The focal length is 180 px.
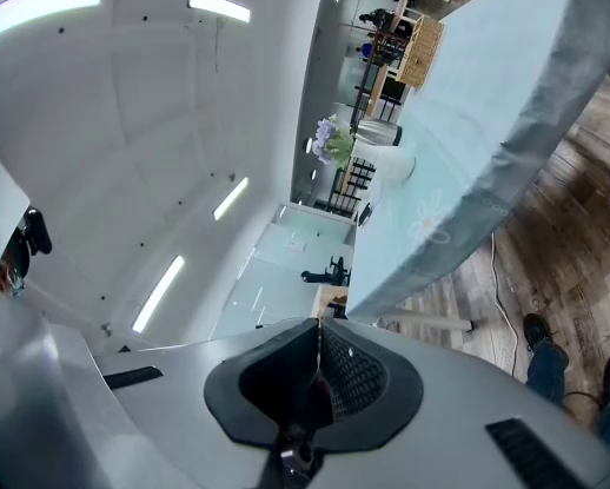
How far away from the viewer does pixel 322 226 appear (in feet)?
15.790

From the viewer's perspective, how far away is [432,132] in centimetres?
36.9

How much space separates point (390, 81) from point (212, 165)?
13.746ft

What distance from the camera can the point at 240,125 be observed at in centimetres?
355.5

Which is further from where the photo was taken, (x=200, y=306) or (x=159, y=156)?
(x=200, y=306)

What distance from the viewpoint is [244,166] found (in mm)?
4400

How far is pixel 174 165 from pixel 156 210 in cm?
86.0

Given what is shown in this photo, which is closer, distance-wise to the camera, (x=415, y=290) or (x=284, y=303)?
(x=415, y=290)

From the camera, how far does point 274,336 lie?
8.8 cm

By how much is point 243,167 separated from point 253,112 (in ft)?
4.729

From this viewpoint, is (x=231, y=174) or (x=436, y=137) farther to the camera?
(x=231, y=174)

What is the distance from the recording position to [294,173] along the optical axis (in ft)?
15.902

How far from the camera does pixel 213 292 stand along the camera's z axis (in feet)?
11.615

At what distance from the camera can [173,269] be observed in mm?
2342

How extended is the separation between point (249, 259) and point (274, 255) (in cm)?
60.8

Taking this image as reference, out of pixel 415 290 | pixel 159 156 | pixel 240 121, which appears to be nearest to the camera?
pixel 415 290

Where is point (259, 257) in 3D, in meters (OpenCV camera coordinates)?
(-1.051, 0.304, 4.090)

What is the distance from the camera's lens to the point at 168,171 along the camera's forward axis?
2.609 meters

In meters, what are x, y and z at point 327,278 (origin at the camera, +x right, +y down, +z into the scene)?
(0.435, 0.657, 3.361)

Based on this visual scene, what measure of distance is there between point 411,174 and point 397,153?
8.1 centimetres

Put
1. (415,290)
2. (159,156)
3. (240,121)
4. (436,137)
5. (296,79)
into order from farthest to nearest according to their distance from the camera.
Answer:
1. (240,121)
2. (296,79)
3. (159,156)
4. (415,290)
5. (436,137)

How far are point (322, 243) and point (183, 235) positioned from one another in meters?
3.121

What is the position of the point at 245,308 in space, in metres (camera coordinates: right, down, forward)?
(-1.190, 1.269, 3.407)
